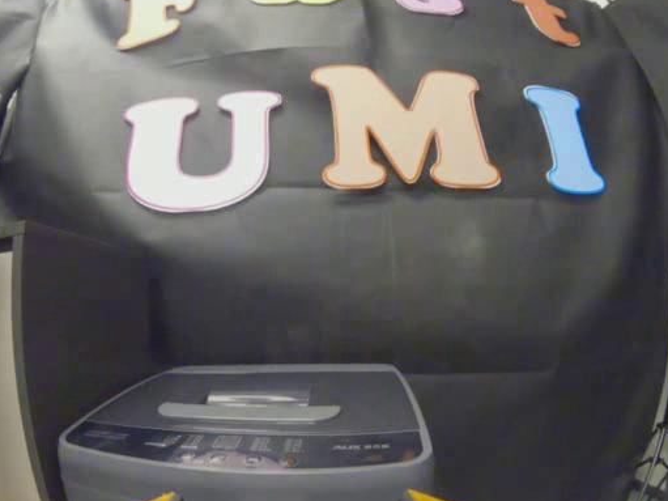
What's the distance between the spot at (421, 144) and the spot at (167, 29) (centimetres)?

59.4 centimeters

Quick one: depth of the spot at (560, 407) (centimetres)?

64.8 centimeters

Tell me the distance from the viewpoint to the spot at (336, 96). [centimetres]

73.4 centimeters

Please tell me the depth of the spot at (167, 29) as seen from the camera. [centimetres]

75.3 centimeters

